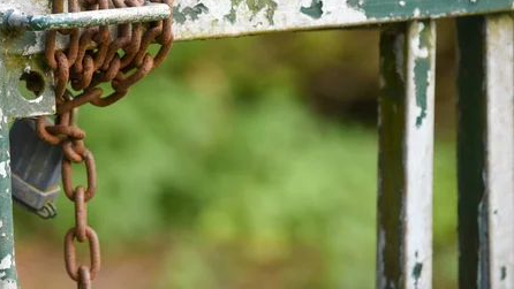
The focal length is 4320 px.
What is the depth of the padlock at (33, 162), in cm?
307.2
